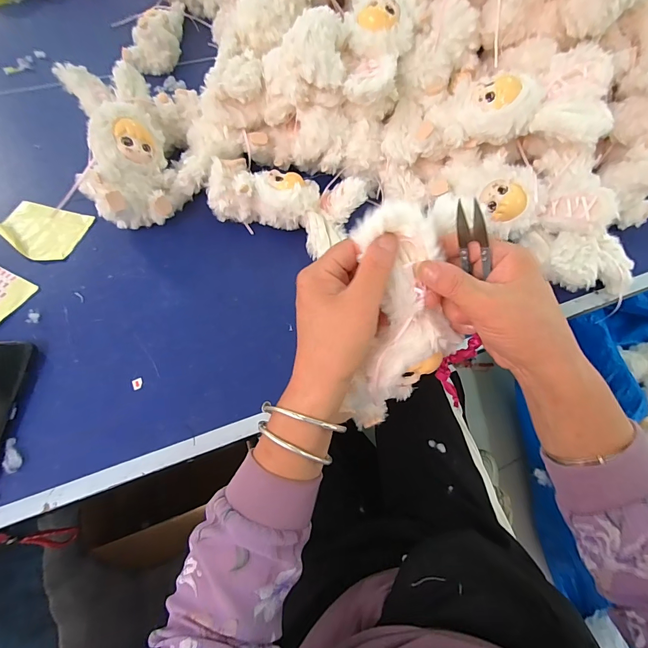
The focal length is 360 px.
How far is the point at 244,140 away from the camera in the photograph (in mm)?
532

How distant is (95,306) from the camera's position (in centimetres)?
46.1

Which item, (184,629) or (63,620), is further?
(63,620)

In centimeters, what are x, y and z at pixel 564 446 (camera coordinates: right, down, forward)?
(18.6, 9.5, 28.1)

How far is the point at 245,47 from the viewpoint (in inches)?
19.45

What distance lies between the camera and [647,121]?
0.451 m

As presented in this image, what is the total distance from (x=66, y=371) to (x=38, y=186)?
344 mm

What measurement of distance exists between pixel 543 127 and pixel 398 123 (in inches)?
7.14

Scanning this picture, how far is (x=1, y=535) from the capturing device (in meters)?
0.353

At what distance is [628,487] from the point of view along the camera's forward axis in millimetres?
269

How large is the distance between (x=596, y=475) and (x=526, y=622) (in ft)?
0.486

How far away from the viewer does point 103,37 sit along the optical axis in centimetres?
76.7

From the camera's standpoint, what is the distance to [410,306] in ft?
0.938

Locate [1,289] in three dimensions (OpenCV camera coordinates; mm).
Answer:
(-419, -45, 471)

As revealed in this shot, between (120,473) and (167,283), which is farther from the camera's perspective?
(167,283)

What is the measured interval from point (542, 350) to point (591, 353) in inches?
34.46

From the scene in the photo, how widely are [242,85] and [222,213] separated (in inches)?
6.42

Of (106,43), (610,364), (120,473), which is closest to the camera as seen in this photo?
(120,473)

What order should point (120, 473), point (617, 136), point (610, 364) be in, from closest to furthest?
1. point (120, 473)
2. point (617, 136)
3. point (610, 364)

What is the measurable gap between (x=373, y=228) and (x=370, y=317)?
6.4 centimetres

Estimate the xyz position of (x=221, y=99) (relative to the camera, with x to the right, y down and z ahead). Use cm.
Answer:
(-14.2, -31.1, 50.3)

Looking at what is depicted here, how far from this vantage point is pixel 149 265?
0.495 meters
